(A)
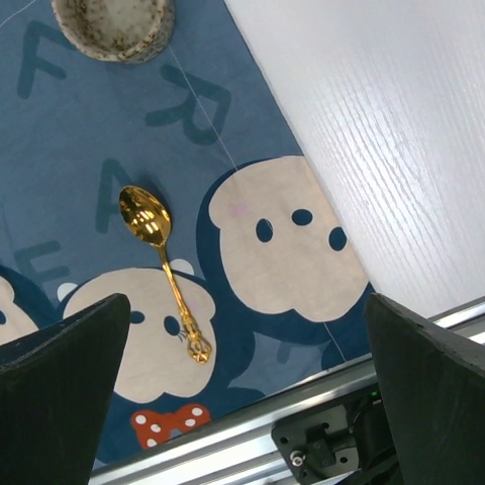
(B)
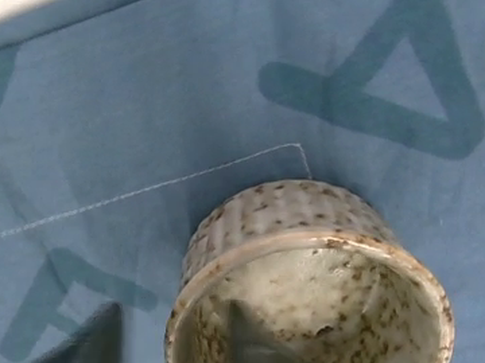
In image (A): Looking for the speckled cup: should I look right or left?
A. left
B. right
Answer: A. left
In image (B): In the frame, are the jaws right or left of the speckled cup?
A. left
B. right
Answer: A. left
